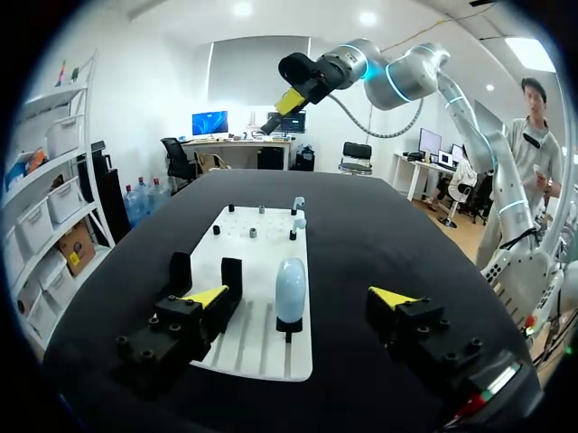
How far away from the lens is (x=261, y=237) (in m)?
0.29

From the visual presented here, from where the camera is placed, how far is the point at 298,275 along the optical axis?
136 mm

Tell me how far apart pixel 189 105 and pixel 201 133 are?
2.166ft

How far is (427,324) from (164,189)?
205.3cm

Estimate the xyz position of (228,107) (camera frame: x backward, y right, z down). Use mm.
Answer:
(-2394, -1066, -1716)

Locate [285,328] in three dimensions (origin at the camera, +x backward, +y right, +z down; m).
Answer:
(-0.132, -0.010, 0.085)

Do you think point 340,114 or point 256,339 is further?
point 340,114

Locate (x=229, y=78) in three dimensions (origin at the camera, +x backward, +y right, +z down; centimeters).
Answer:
(-217.3, -103.9, -215.8)

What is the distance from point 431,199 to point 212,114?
356.7 cm

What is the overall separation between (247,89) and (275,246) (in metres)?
2.92

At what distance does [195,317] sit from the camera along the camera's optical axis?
7.0cm

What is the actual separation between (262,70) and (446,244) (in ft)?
9.95

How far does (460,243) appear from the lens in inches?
58.92

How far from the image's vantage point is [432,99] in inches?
80.79

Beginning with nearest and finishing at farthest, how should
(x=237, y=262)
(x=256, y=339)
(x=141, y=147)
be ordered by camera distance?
1. (x=256, y=339)
2. (x=237, y=262)
3. (x=141, y=147)

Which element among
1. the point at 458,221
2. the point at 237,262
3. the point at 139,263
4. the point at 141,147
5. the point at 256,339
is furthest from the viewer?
the point at 458,221

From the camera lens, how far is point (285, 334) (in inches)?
5.91

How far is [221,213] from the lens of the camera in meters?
0.34

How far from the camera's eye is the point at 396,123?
7.719ft

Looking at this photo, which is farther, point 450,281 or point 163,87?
point 163,87

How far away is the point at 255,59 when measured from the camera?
2.04 m

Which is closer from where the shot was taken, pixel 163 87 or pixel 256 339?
pixel 256 339

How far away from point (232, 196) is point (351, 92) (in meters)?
2.76
